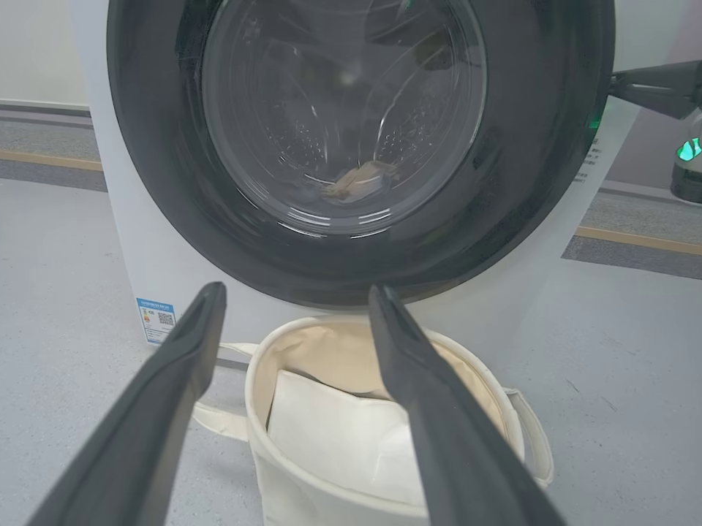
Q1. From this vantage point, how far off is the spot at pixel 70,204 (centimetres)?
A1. Maybe 107 cm.

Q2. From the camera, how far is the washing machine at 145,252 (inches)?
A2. Depth: 19 in.

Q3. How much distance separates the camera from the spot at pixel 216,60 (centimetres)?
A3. Approximately 35 cm.

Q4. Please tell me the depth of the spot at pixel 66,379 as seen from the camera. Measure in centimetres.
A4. 58 cm, roughly.

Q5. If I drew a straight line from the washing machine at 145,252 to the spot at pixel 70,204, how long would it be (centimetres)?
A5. About 87 cm, straight-line.

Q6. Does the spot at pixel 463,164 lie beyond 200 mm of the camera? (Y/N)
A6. Y.

